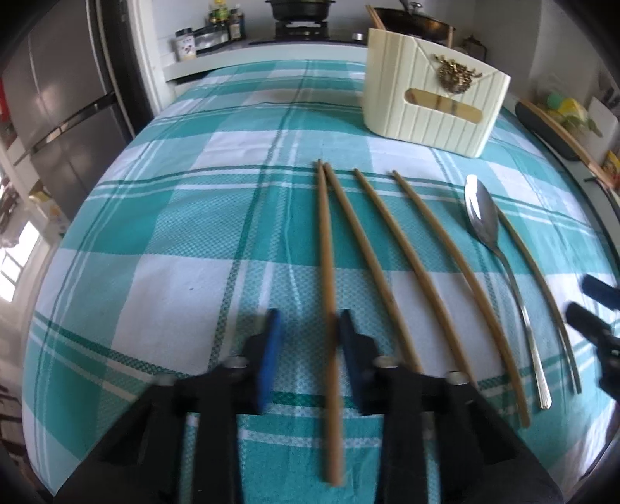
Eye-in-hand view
Do you have the tablecloth in sight? Write 1 for yes and 0 for no.
=> 1
